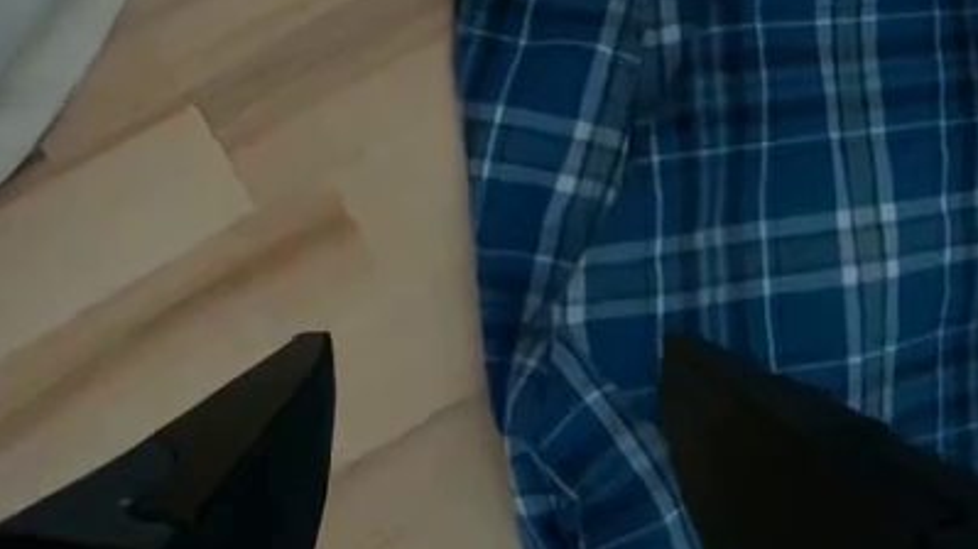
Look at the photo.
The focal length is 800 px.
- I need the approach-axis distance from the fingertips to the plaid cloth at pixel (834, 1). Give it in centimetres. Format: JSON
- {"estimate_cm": 15.4}
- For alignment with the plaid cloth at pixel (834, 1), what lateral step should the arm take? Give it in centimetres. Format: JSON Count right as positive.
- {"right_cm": 11.1}
